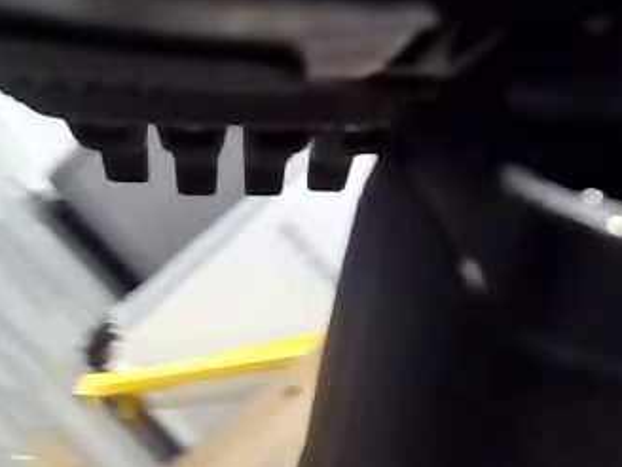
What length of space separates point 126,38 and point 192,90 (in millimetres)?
11

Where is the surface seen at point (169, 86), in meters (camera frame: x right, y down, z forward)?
(-0.013, -0.014, 0.054)

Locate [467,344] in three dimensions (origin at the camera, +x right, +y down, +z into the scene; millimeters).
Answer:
(13, 9, 50)

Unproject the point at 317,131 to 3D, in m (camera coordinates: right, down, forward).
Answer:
(0.001, -0.013, 0.074)

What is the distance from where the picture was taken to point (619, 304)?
4.5cm

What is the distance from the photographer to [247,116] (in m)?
0.062

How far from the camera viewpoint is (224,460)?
0.831m

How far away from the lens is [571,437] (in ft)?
0.156

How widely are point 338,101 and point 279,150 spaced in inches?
0.98

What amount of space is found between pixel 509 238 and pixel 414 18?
0.019 metres

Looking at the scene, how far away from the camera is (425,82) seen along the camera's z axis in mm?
56

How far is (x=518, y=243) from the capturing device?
46mm

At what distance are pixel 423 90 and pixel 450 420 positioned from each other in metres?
0.031

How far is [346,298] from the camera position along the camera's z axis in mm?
65

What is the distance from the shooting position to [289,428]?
2.533ft

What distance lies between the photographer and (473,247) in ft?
0.162

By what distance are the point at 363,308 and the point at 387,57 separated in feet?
0.083
